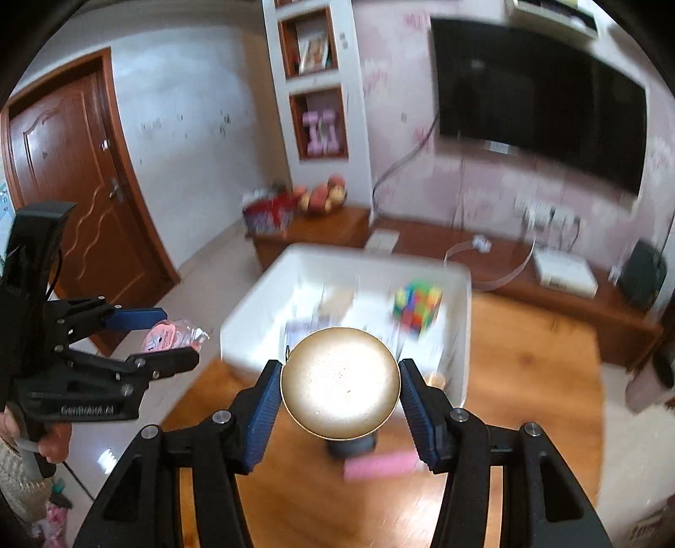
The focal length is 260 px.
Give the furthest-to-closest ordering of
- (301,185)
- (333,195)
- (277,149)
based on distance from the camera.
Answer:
(277,149)
(301,185)
(333,195)

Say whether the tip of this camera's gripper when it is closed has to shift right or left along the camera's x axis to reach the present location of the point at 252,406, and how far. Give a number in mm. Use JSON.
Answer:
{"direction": "left", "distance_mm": 34}

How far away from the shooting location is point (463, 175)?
1027mm

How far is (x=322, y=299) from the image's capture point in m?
0.48

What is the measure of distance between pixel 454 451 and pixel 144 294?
7.475 ft

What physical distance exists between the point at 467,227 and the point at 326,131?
873 millimetres

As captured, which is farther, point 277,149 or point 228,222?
point 277,149

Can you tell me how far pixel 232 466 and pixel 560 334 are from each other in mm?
522

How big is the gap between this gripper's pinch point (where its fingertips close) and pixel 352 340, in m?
0.03

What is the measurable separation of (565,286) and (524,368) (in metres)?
0.82

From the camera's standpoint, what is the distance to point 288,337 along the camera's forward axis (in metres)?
0.38

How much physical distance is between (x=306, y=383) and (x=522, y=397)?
0.35 meters

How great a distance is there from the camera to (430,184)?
1136mm

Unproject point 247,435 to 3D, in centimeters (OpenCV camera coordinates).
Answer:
(-3.1, 4.5, 7.3)

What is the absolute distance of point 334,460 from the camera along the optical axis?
10.58 inches

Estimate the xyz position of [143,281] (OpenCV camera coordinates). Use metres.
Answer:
(-1.579, -0.129, 1.635)

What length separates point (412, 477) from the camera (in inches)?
9.52

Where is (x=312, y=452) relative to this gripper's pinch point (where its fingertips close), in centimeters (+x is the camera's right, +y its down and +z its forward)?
(-3.7, 15.4, 15.0)

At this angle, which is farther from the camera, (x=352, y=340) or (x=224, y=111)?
(x=224, y=111)

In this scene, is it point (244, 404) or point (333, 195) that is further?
point (333, 195)

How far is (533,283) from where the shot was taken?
2.789 feet

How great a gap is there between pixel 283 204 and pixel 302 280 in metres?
0.71

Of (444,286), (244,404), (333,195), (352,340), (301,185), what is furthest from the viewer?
(301,185)

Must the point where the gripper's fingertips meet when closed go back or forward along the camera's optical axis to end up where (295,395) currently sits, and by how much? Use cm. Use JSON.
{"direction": "back", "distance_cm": 2.7}

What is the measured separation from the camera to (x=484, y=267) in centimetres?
95.4

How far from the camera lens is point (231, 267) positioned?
1848 mm

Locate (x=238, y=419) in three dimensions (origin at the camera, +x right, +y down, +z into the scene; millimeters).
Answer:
(-36, 42, 79)
